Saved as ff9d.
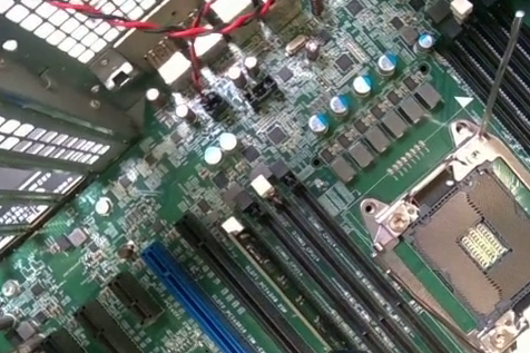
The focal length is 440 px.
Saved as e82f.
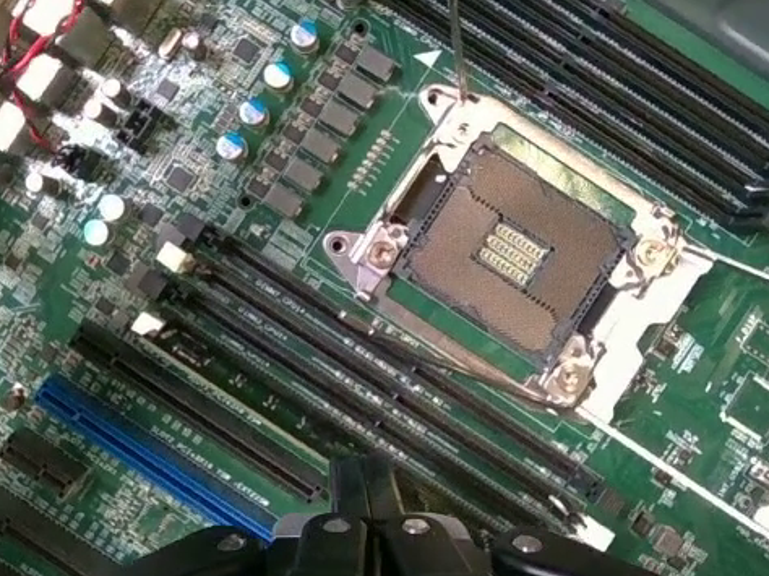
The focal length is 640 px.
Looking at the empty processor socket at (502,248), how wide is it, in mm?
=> 58
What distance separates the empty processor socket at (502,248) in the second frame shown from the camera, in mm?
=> 203
